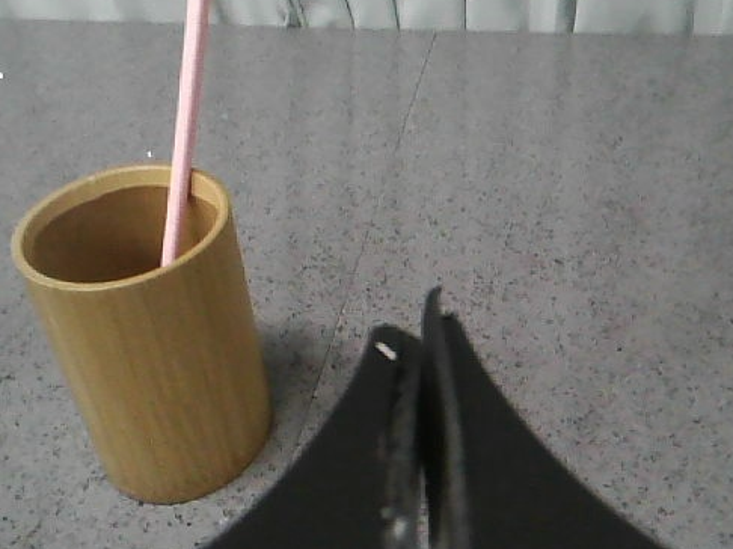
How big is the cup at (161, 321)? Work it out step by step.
True span ≈ 14.8 cm
Opposite edges: (97, 173), (229, 479)
Span in the image = √((229 − 97)² + (479 − 173)²) = 333 px
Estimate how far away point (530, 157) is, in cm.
55.6
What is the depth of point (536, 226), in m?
0.486
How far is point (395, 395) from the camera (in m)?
0.090
